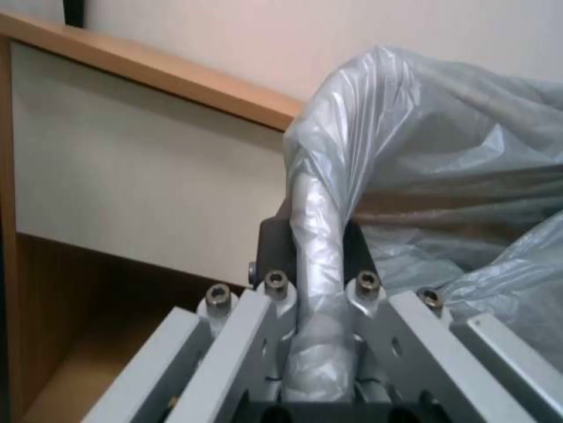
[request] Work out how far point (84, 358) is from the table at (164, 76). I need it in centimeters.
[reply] Approximately 43.1 cm
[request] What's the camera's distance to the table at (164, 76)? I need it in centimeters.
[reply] Approximately 22.0 cm
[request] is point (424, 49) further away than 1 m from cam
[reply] Nope
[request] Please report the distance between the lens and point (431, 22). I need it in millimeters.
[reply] Approximately 581 mm
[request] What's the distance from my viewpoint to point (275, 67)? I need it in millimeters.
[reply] Approximately 583 mm
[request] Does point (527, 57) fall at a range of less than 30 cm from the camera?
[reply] Nope
